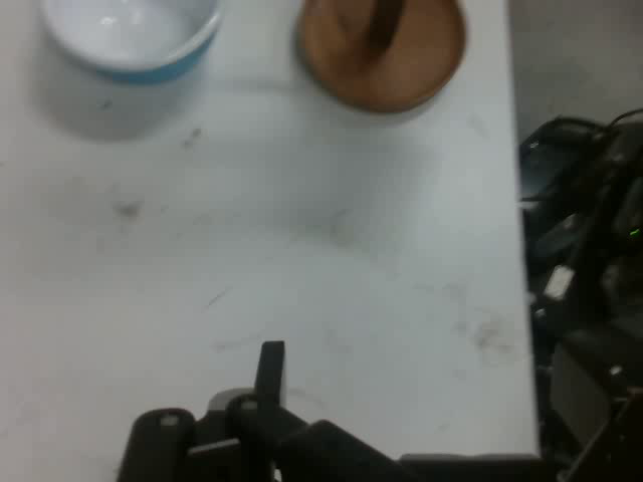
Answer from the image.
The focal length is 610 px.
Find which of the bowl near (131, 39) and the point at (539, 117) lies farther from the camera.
point at (539, 117)
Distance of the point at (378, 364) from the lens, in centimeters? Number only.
48.3
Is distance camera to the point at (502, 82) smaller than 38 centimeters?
no
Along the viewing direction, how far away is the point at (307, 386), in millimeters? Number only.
476
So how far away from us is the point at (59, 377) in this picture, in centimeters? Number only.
46.8
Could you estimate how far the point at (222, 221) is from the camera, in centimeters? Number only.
50.9
